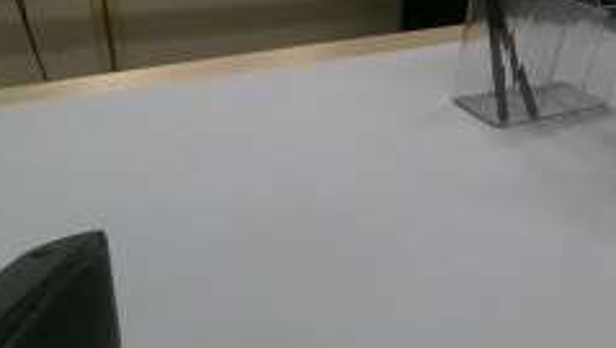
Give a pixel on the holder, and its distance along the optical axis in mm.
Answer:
(552, 42), 395 mm

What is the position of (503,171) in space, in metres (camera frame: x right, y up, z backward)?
(0.128, 0.001, -0.362)

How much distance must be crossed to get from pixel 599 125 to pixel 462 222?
0.649ft

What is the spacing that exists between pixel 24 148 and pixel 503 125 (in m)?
0.331

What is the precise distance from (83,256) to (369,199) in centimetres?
25.2

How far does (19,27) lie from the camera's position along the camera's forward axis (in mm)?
1369

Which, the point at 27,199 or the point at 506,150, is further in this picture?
the point at 506,150

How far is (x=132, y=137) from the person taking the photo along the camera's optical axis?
37.9cm

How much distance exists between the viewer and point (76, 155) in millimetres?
356

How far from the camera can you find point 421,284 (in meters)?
0.263

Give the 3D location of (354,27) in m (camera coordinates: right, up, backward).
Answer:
(0.153, 0.477, -1.862)

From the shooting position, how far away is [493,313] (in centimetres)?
24.8

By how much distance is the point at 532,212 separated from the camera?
0.321 metres

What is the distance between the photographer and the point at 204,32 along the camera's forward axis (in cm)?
162.3

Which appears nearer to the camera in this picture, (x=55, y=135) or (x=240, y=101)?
(x=55, y=135)

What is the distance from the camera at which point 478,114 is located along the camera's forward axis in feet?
1.412

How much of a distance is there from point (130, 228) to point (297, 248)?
0.089m

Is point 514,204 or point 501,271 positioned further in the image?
point 514,204
